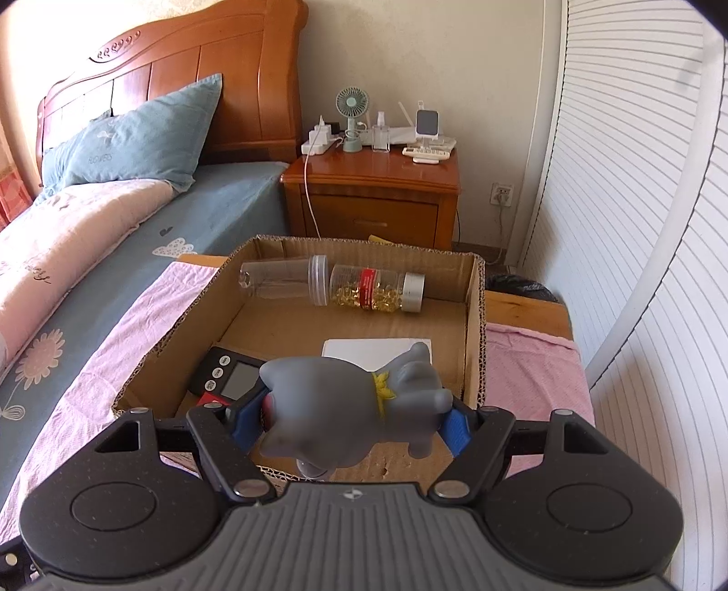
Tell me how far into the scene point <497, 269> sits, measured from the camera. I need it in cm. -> 130.7cm
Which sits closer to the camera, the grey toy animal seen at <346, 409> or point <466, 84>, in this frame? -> the grey toy animal seen at <346, 409>
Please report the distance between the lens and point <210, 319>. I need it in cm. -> 31.4cm
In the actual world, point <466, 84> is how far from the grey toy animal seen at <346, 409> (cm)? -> 116.6cm
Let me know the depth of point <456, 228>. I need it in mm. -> 1272mm
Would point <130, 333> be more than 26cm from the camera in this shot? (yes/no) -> yes
